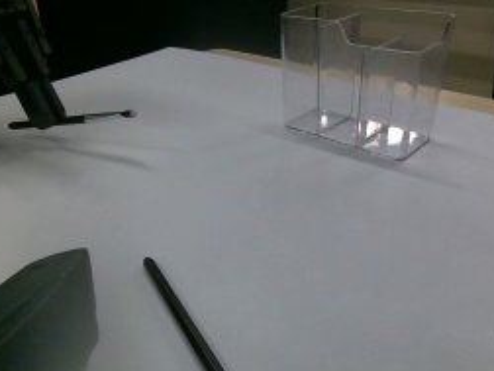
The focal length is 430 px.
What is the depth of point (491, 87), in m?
1.360
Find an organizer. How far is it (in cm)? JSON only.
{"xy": [363, 53], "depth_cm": 31.9}
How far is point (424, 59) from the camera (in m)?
0.299
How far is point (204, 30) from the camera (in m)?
1.162
